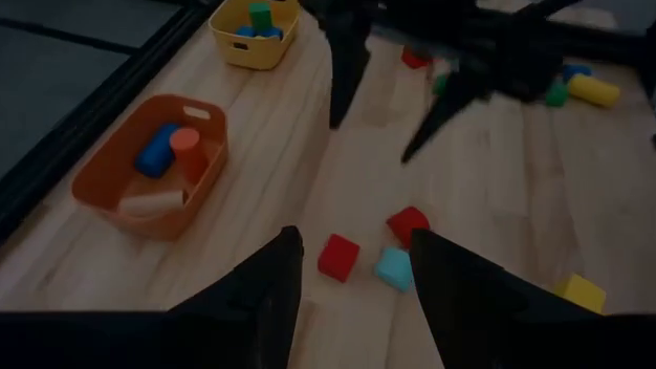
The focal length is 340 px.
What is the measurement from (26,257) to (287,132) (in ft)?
0.986

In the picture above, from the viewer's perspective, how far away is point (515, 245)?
359mm

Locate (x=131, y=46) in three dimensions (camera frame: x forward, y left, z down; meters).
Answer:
(1.971, 1.144, -0.802)

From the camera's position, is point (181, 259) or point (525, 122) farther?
point (525, 122)

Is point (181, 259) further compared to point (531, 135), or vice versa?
point (531, 135)

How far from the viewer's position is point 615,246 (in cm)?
36.3

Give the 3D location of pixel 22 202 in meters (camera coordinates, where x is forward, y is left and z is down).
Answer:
(0.347, 0.314, 0.019)

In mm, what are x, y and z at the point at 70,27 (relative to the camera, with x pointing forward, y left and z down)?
(2049, 1557, -948)

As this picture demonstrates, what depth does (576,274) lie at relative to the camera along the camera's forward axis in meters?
0.344

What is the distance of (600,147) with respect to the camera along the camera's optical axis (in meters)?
0.450

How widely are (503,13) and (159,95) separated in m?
0.573

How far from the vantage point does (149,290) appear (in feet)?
1.037

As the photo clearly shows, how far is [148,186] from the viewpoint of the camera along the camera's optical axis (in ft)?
1.240

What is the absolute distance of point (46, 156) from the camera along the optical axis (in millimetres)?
379

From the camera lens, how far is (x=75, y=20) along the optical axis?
2.095 meters

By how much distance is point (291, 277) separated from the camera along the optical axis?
0.085m

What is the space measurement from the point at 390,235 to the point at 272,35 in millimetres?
351

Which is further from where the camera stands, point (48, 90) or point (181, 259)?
point (48, 90)

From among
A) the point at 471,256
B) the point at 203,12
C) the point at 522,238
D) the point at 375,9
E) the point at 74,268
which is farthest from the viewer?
the point at 203,12

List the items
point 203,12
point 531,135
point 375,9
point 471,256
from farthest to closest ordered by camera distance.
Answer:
point 203,12 > point 531,135 > point 375,9 > point 471,256

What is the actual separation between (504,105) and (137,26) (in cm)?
231.5

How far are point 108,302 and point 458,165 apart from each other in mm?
404

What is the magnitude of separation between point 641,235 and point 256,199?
43.4cm
